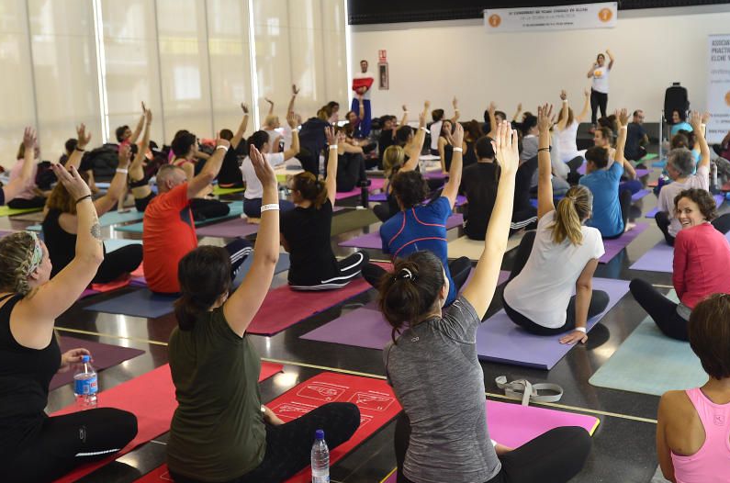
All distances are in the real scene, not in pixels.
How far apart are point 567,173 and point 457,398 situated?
7.86 metres

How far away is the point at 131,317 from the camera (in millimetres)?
6031

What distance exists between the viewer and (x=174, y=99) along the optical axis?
15213 millimetres

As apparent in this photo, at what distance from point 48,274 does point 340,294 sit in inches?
124

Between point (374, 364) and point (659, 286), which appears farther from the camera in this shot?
point (659, 286)

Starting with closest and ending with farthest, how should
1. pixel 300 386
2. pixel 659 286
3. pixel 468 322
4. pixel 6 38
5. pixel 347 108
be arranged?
1. pixel 468 322
2. pixel 300 386
3. pixel 659 286
4. pixel 6 38
5. pixel 347 108

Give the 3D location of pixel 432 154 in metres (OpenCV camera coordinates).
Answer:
(1.17, -1.49, 14.88)

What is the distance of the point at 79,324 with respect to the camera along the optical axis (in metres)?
5.94

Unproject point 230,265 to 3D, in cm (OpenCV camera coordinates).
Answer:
(-50, 9, 321)

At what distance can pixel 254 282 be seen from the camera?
119 inches

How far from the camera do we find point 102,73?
1380 cm

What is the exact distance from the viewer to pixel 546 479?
300cm

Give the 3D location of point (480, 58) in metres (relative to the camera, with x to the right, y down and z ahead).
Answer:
(2.49, -3.94, 18.60)

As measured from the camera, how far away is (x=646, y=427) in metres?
3.83

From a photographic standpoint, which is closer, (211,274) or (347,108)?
(211,274)

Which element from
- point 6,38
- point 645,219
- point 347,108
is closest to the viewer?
point 645,219

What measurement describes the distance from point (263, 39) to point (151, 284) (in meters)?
11.7

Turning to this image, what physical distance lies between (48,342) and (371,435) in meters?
1.44

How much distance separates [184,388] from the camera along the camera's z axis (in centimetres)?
319

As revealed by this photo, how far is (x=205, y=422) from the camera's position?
3.19 metres

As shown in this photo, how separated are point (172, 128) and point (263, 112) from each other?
8.86ft

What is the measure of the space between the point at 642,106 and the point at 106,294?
522 inches
